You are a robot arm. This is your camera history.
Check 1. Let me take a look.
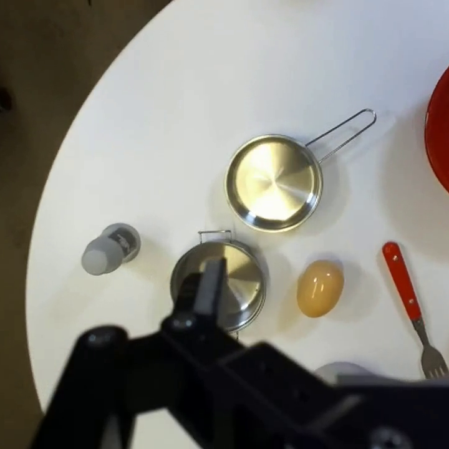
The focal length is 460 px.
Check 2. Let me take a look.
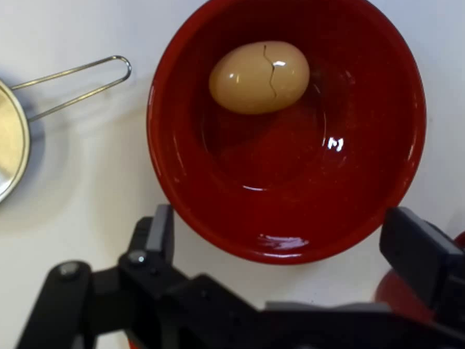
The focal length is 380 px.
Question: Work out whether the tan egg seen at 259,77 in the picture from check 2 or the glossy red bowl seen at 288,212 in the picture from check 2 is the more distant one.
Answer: the glossy red bowl

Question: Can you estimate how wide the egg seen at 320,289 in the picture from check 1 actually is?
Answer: approximately 4.9 cm

